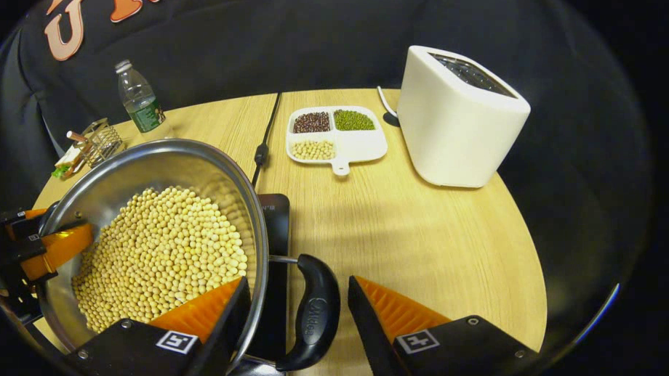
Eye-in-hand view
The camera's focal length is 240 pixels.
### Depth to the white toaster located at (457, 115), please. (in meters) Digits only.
0.212

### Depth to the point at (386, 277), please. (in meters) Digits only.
0.237

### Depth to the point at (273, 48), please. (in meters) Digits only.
0.414

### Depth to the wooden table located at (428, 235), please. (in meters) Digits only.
0.271

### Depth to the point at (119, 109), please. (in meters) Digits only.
0.415

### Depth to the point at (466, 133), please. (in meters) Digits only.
0.226

